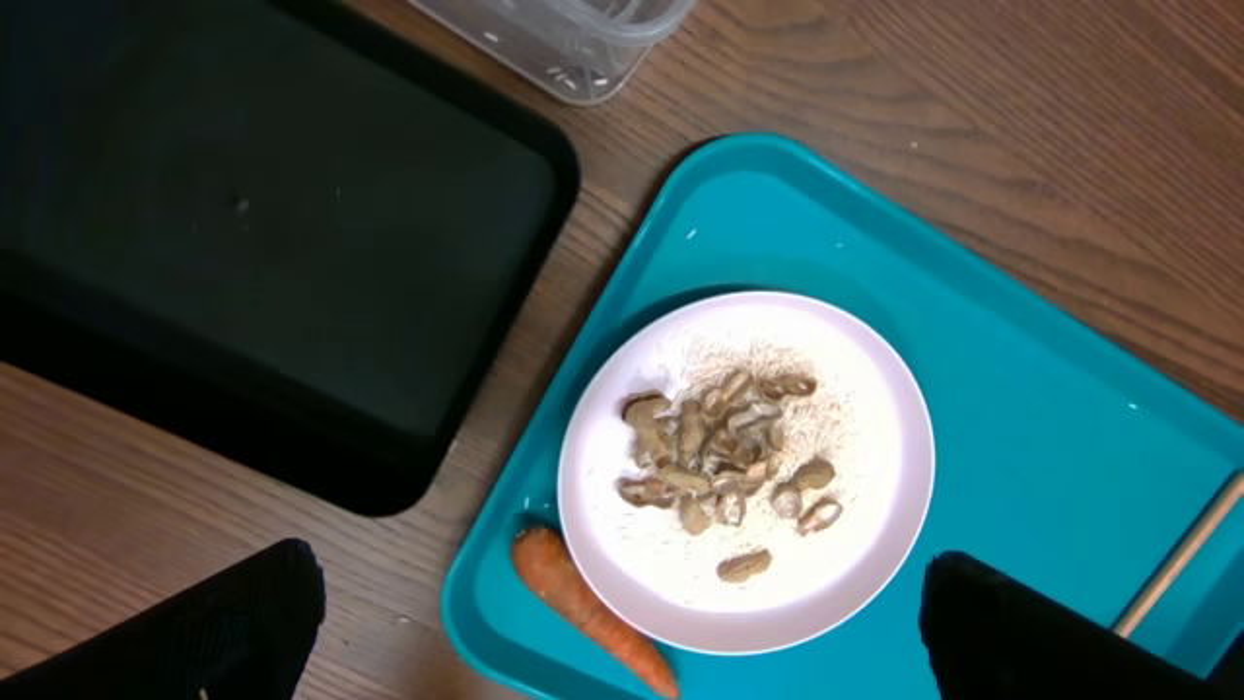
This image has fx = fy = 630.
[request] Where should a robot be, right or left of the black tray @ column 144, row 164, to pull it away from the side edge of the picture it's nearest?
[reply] right
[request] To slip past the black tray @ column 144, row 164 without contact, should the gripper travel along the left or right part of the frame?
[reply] right
